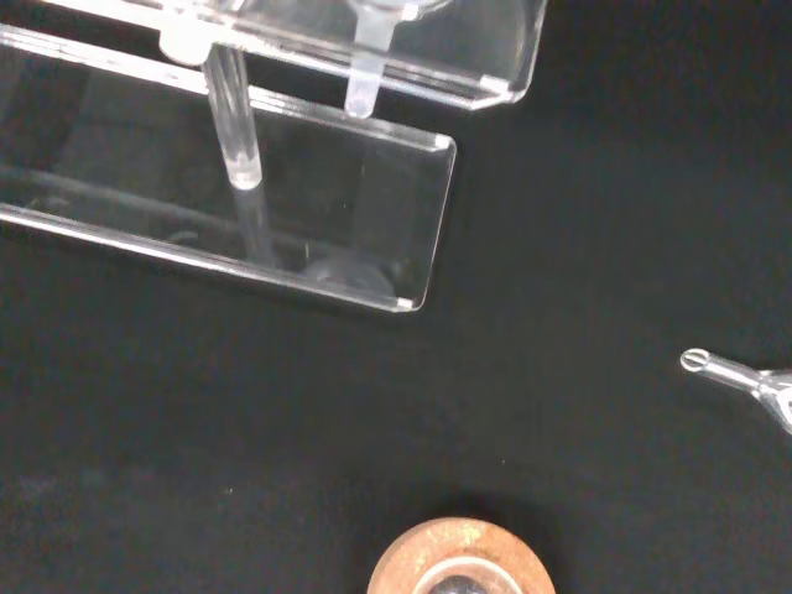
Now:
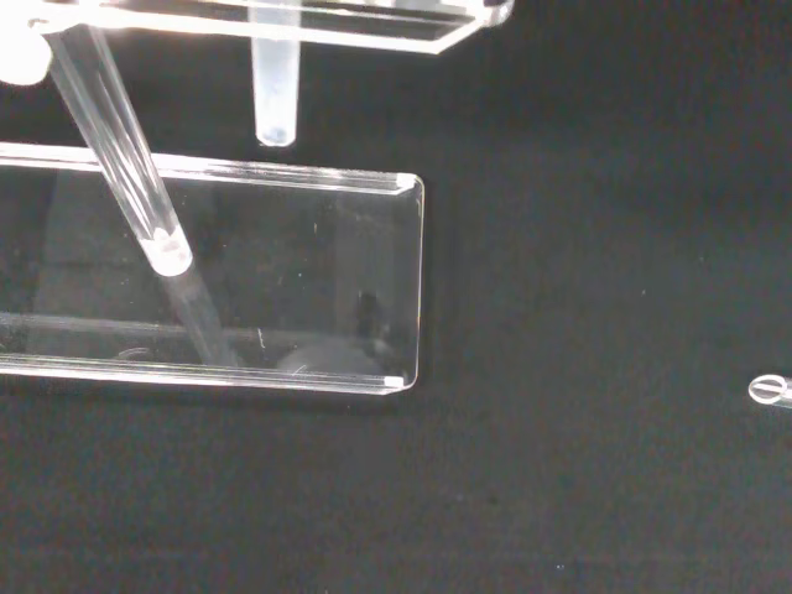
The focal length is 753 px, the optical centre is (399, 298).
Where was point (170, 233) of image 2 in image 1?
[249, 158]
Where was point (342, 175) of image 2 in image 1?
[391, 127]
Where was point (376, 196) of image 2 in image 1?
[416, 150]
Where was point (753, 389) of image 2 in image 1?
[683, 358]
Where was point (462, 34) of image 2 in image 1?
[490, 102]
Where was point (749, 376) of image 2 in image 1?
[681, 348]
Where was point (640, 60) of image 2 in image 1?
[661, 64]
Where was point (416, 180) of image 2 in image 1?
[451, 142]
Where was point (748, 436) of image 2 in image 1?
[671, 392]
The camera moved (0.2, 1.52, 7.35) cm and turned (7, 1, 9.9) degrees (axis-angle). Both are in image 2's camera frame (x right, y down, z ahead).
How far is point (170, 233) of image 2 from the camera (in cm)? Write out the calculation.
Same point in image 1: (249, 158)
Lens distortion: small
With the camera's turn undone = (249, 158) rotated by (-7, -1, -9.9) degrees = (224, 279)
Disparity in x = 224 - 170 = 54 px
Pixels from centre = 224 - 399 = -175 px
Depth = (focal length × move right - pixels from centre × move ahead) / disparity = (753 × 0.2 - (-175) × 7.35) / 54 = (150.6 - (-1286.25)) / 54 = 1436.85 / 54 = 26.6 cm
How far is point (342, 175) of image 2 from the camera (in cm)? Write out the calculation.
Same point in image 1: (391, 127)
Lens distortion: small
With the camera's turn undone = (391, 127) rotated by (-7, -1, -9.9) degrees = (357, 226)
Disparity in y = 226 - 175 = 51 px
Pixels from centre = 226 - 298 = -72 px
Depth = (focal length × move down - pixels from centre × move ahead) / disparity = (753 × 1.52 - (-72) × 7.35) / 51 = (1144.56 - (-529.2)) / 51 = 1673.76 / 51 = 32.8 cm
